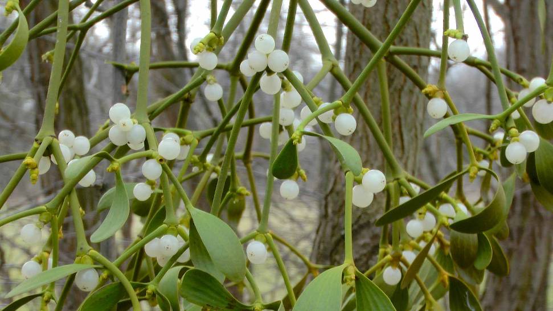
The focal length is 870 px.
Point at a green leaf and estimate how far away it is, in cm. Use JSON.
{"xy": [47, 277], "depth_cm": 34.3}
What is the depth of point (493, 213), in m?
0.383
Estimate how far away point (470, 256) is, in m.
0.425
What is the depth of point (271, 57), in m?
0.401
